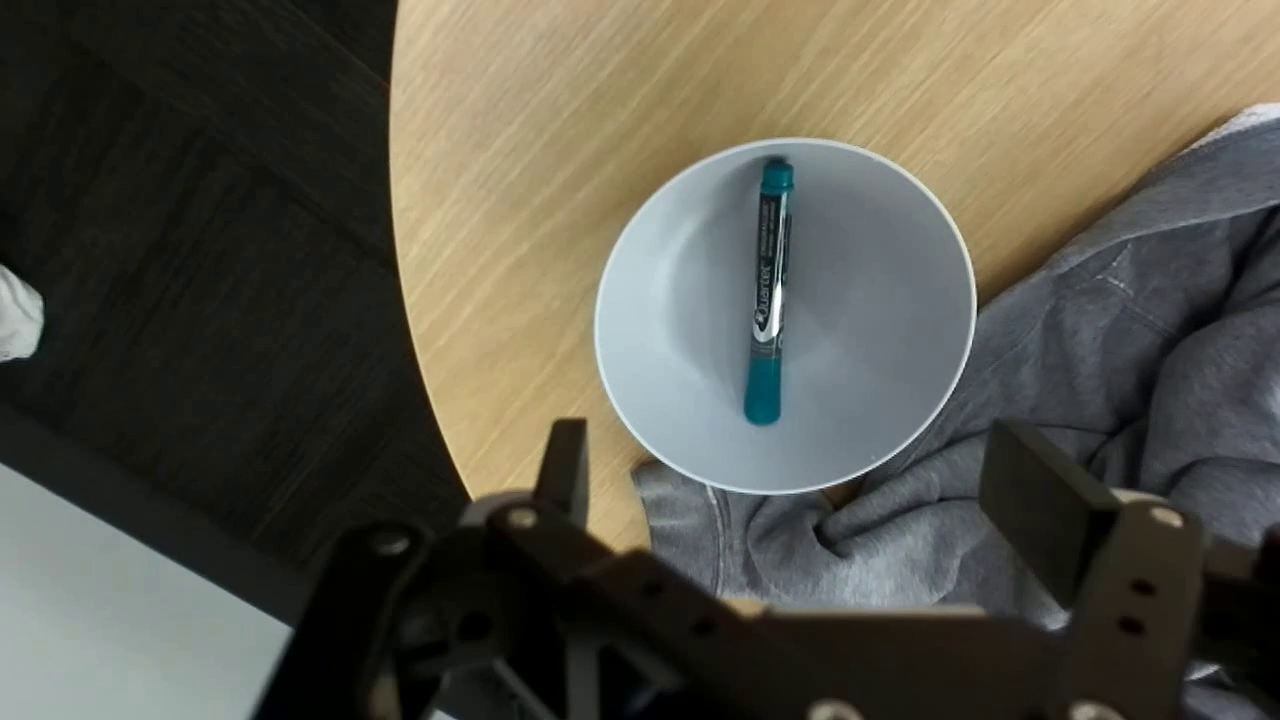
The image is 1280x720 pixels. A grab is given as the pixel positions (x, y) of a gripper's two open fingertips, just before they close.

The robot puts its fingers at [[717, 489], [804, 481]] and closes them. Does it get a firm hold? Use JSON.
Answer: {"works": false, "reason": "slips"}

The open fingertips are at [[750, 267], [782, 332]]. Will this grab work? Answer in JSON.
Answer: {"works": false, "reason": "too_narrow"}

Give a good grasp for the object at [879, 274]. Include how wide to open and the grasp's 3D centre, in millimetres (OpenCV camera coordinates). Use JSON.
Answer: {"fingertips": [[729, 294], [804, 306]], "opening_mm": 40, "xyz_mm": [62, -32, 379]}

